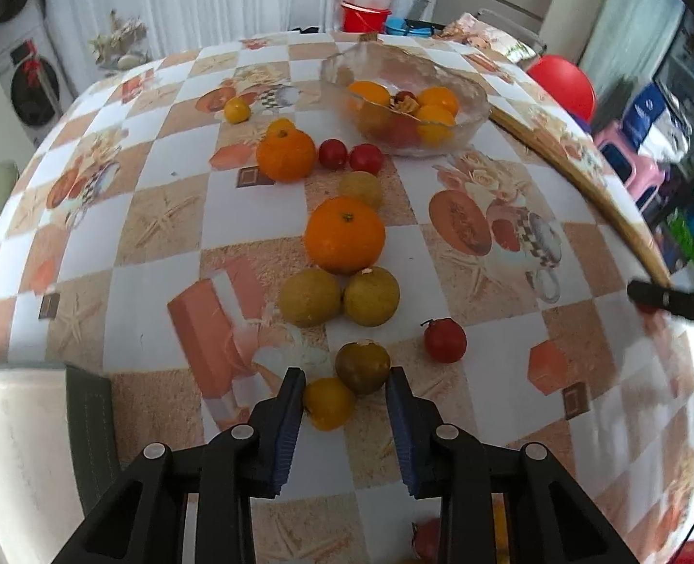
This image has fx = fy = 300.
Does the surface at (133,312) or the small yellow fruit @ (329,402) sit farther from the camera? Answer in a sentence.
It's the surface at (133,312).

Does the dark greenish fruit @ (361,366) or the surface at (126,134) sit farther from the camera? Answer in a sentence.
It's the surface at (126,134).

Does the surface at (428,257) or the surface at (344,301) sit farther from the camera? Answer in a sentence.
It's the surface at (428,257).

